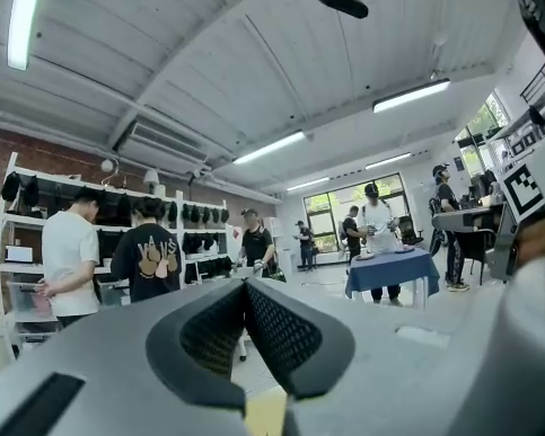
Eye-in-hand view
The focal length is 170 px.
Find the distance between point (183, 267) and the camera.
Looks like 210.0 cm.

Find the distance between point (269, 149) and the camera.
Looks like 248.0 cm.

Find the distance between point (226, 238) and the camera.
Looks like 298.5 cm.

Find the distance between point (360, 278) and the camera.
Looks like 169.4 cm.

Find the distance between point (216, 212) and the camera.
Looks like 281.3 cm.

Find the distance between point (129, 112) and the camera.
Looks like 127.3 cm.

